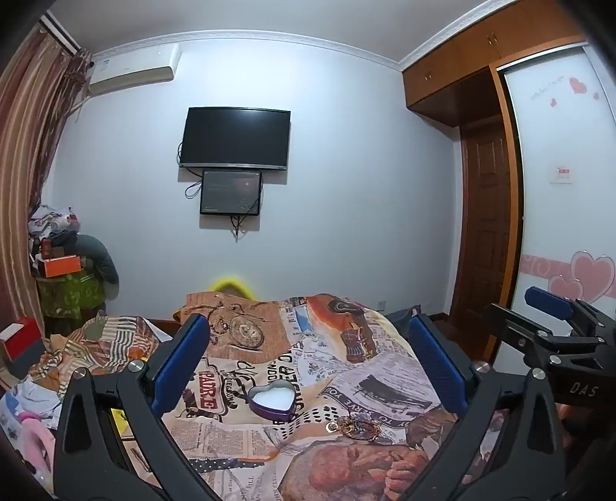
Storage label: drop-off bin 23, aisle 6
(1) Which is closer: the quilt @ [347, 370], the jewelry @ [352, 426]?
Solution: jewelry
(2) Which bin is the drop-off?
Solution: The drop-off is bin 23.
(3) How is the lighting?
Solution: Fairly dim and cool indoor light
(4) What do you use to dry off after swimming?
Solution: A towel
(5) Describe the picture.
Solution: A wide-angle view of a bedroom shows gripper jaws over a bed with a printed cover, with screens on the wall and a wardrobe to the right.
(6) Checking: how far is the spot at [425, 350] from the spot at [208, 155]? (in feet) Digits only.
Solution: 5.2
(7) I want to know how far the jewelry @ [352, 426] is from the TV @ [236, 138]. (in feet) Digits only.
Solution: 5.2
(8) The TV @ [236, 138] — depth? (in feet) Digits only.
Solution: 4.5
